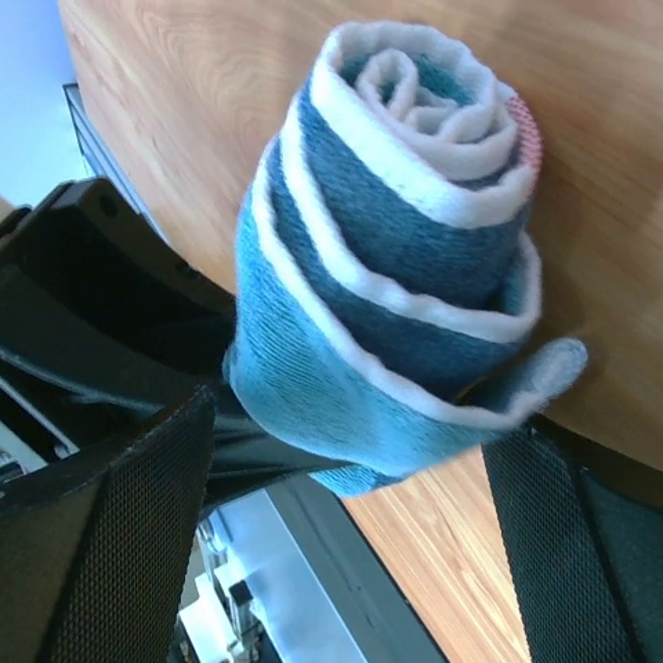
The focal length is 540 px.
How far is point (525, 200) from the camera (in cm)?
9.1
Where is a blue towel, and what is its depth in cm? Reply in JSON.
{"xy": [387, 258], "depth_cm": 8.9}
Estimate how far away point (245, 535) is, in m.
0.58
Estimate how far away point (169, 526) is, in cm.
11.1
